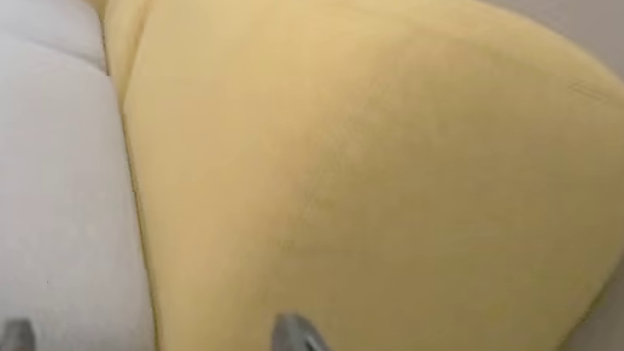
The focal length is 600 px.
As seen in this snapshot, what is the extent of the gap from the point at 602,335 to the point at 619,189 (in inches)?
5.37

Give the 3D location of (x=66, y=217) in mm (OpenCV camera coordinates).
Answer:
(-261, 40, 613)

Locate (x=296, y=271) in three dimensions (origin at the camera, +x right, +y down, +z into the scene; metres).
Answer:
(-0.011, 0.073, 0.464)

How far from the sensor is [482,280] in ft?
1.635

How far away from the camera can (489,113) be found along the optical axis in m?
0.463

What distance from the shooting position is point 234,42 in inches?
27.24

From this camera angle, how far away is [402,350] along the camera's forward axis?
0.502 metres

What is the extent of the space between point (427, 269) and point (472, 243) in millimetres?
36

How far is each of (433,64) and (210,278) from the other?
0.778 ft

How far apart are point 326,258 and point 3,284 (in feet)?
0.897

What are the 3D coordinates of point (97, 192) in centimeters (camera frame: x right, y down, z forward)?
(-26.3, 1.5, 71.8)

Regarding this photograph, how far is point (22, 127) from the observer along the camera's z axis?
2.548ft

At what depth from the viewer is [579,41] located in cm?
72.1

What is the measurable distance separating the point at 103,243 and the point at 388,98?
332 millimetres

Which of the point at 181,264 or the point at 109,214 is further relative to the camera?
the point at 109,214

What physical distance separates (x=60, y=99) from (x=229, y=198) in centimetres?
58.9

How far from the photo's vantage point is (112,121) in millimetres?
1058

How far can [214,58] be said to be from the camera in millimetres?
743

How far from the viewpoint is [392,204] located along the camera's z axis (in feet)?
1.497

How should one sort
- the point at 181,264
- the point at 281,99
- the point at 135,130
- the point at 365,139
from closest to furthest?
the point at 365,139 < the point at 281,99 < the point at 181,264 < the point at 135,130

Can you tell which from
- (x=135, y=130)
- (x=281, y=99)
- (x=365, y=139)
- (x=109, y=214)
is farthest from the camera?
(x=135, y=130)

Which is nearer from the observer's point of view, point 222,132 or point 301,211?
point 301,211
